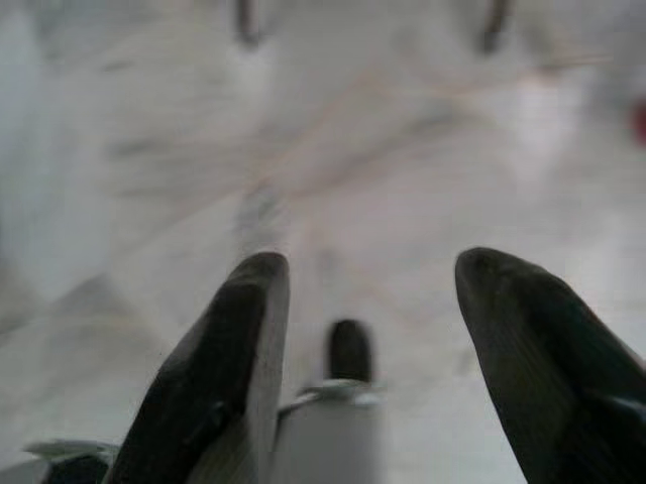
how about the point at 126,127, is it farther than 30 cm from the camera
Yep.
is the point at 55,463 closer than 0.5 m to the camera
Yep.
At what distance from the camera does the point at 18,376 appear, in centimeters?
Around 78.5 cm.
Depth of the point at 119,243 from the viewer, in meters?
Around 0.769 m.
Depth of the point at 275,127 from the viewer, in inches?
Around 29.0 in.
